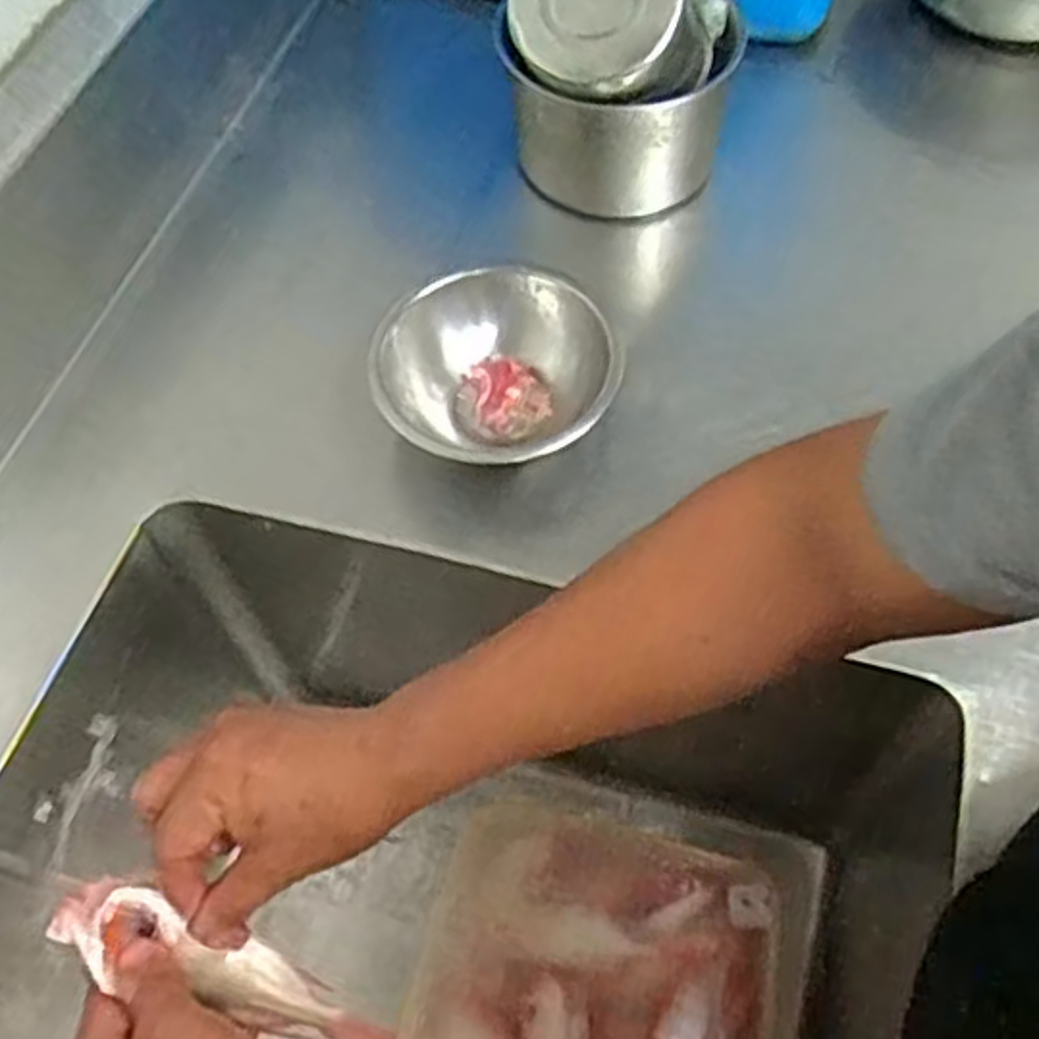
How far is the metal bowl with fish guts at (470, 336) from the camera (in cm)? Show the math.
Edge pixels: (367, 365), (622, 365)
Real size: about 16.5 cm
Size in the image = 622 - 367 = 255 px
Focal length: about 1080 px
Distance = focal length * real size / size in the image = 1080 * 16.5 / 255 = 69.9 cm
